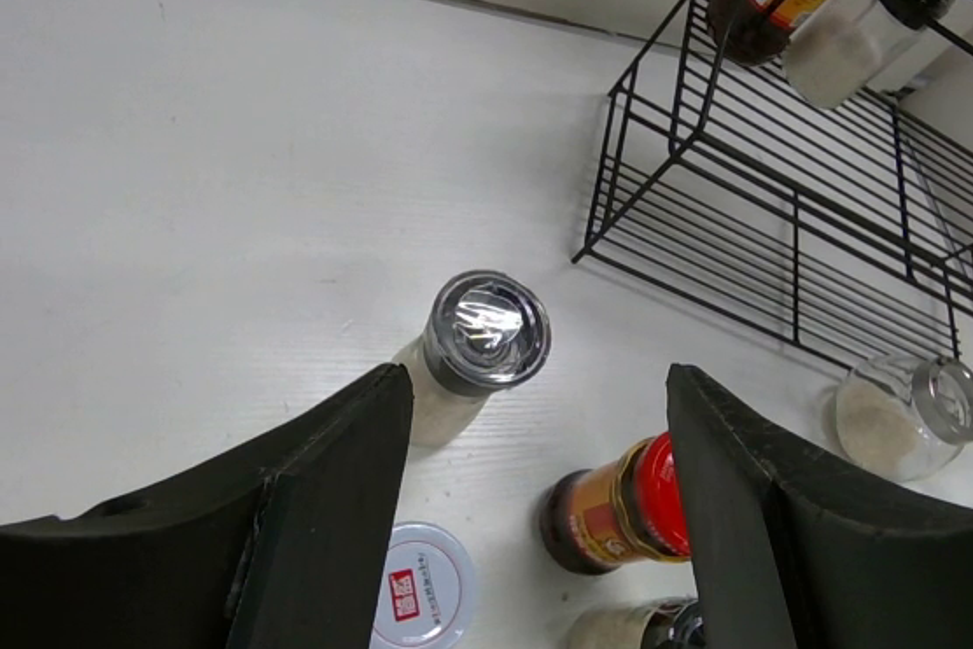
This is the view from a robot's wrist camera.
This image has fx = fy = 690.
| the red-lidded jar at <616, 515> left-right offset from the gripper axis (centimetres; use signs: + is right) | 3.3 |
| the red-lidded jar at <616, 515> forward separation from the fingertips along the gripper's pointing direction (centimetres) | 5.4 |
